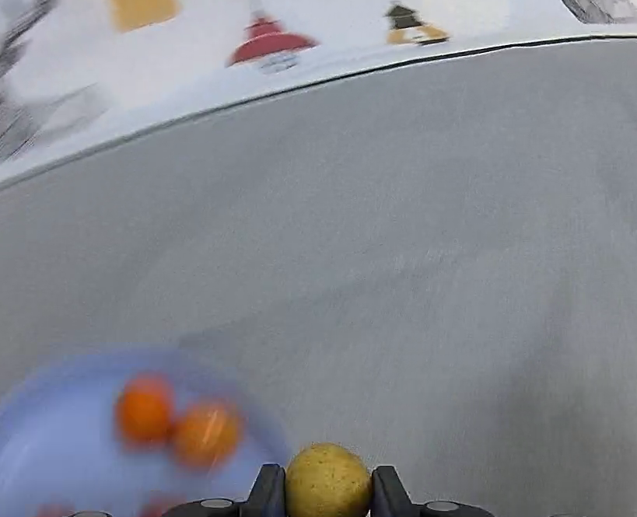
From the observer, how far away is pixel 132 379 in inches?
11.30

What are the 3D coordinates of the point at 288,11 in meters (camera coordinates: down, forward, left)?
(-0.234, 0.509, 0.029)

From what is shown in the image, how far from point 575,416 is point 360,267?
160 mm

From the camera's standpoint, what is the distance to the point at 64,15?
0.455 m

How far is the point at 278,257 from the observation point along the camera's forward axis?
36.6cm

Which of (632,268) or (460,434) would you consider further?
(632,268)

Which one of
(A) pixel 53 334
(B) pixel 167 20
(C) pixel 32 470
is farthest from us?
(B) pixel 167 20

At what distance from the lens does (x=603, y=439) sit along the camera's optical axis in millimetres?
289

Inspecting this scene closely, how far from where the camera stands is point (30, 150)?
431 millimetres

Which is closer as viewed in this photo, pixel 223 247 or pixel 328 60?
pixel 223 247

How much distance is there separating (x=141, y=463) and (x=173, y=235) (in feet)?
0.513

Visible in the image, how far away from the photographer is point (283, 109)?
0.453 metres

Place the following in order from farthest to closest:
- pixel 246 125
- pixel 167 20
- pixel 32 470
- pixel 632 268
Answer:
pixel 167 20 > pixel 246 125 > pixel 632 268 > pixel 32 470

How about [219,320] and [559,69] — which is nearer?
[219,320]

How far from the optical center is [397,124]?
0.443m

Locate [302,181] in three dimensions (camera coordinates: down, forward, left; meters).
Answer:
(-0.054, 0.405, 0.011)

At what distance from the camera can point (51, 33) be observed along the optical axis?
0.455m

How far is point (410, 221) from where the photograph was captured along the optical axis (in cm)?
38.6

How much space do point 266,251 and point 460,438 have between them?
16.7cm

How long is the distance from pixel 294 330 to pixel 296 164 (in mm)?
136

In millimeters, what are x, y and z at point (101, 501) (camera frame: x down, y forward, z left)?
(123, 267, 115)

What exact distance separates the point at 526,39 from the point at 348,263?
0.336 metres

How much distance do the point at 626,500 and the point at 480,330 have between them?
13.4 cm
